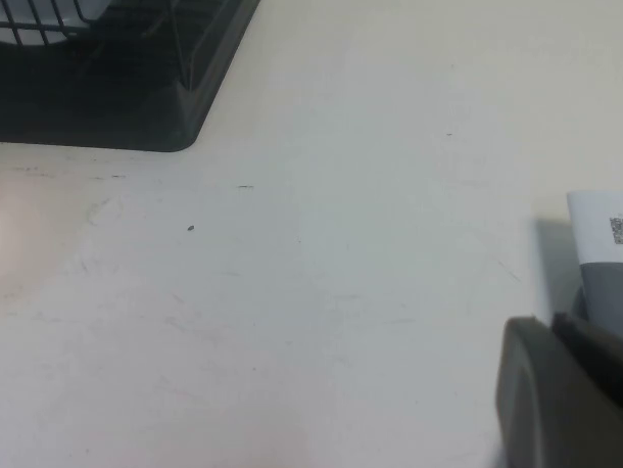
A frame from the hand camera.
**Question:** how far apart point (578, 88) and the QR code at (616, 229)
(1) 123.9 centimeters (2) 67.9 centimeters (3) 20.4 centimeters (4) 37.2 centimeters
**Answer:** 3

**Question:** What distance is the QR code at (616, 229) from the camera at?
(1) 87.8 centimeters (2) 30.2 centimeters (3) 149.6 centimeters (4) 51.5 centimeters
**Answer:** 2

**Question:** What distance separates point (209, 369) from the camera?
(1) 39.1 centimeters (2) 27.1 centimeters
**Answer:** 2

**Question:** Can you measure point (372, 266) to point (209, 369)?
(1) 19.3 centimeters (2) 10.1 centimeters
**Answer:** 2

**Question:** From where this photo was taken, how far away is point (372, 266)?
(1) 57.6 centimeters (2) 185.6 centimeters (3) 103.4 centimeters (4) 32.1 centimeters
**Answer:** 4

